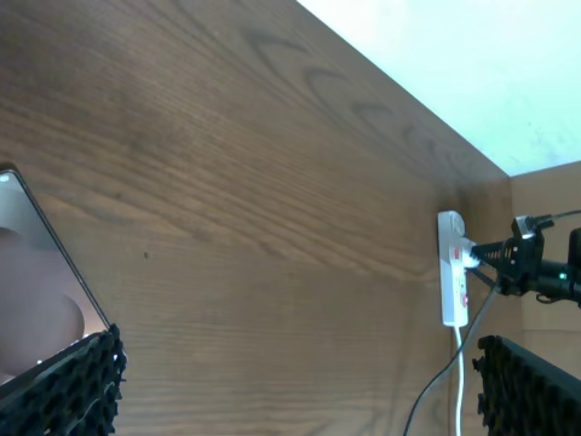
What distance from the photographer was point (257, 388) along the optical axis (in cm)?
39.5

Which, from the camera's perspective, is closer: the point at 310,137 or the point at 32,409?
the point at 32,409

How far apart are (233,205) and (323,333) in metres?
0.19

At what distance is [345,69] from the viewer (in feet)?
1.95

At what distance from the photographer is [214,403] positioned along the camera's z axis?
36.2cm

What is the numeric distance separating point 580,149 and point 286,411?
36.59 inches

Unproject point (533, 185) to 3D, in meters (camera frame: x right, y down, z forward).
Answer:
(0.657, -0.087, 1.024)

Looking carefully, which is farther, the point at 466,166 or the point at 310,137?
the point at 466,166

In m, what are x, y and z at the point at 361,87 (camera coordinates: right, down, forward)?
(0.112, -0.206, 0.616)

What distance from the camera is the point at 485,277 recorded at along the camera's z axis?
2.253ft

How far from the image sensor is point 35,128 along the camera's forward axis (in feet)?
0.98

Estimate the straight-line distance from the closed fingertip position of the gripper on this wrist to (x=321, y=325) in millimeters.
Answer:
390

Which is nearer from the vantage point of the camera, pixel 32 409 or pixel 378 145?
pixel 32 409

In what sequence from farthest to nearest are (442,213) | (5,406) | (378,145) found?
(442,213)
(378,145)
(5,406)

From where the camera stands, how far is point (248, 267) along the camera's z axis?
41.3 cm

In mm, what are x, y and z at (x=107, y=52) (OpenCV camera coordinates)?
(-158, -142, 346)

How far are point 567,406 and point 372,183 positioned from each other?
1.776 ft

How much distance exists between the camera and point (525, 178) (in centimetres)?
104.1

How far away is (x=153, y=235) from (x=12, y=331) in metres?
0.12

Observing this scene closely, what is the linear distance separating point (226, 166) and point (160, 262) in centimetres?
12.2

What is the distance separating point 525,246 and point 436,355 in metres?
0.23

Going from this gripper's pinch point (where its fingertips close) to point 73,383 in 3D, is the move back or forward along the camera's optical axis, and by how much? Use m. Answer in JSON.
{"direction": "back", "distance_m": 0.019}

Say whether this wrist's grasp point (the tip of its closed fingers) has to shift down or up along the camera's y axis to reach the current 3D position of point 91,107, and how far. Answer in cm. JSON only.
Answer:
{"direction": "up", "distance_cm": 12.5}

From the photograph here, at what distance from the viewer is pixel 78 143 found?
319mm

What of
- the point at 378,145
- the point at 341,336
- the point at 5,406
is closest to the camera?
the point at 5,406

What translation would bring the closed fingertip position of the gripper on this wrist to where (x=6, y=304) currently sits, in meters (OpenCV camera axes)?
(-0.190, 0.023, 0.170)

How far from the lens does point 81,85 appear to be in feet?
1.07
